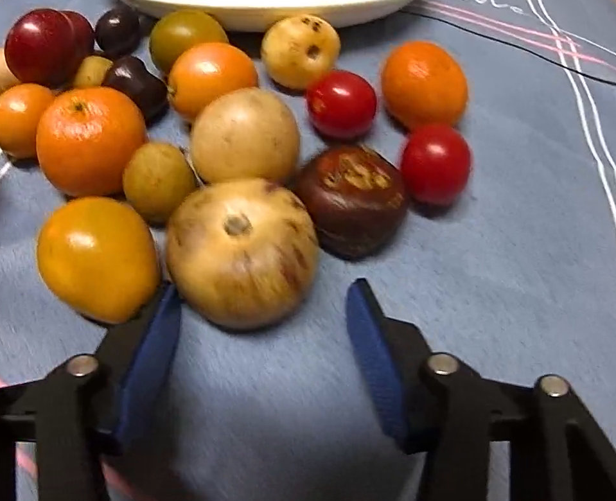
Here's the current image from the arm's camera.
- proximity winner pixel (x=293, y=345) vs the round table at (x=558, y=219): pixel (x=293, y=345)
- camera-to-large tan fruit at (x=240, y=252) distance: 10.3 cm
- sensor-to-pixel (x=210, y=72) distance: 14.0 cm
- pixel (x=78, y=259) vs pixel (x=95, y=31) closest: pixel (x=78, y=259)
